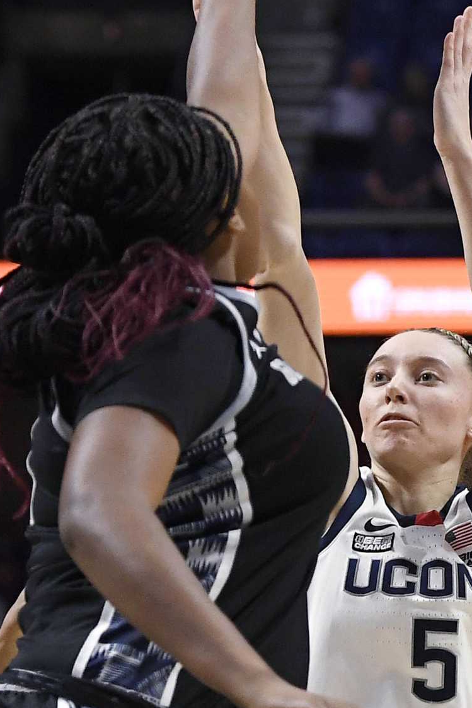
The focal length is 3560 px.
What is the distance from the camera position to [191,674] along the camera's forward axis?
3113 mm

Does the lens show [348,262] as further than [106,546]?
Yes

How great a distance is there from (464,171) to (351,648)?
0.74 m

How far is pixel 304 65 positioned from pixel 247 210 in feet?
64.8

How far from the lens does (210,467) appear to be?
3346 mm

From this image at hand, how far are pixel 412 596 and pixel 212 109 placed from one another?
182 centimetres

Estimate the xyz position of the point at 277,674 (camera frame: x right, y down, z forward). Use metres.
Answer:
(0.04, 0.28, 3.15)

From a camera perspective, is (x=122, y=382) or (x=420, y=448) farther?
(x=420, y=448)

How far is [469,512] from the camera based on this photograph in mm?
5622

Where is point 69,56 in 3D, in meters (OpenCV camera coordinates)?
(-1.16, -2.07, 24.67)

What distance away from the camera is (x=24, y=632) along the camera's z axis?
3.45 meters

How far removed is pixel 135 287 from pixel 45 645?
350 mm

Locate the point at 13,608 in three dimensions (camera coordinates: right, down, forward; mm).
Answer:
(-240, 276, 3859)

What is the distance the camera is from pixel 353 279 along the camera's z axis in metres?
16.7

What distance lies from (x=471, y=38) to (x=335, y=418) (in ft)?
6.84

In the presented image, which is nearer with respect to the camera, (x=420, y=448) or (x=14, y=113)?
(x=420, y=448)

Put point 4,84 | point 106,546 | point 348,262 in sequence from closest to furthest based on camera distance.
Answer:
point 106,546 < point 348,262 < point 4,84

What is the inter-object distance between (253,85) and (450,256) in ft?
47.1

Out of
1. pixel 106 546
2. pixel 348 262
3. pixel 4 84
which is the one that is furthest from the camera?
pixel 4 84

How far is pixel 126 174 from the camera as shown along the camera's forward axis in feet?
10.8

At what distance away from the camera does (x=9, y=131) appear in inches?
943

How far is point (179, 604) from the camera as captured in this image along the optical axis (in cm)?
290

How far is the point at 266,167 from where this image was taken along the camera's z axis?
16.2ft
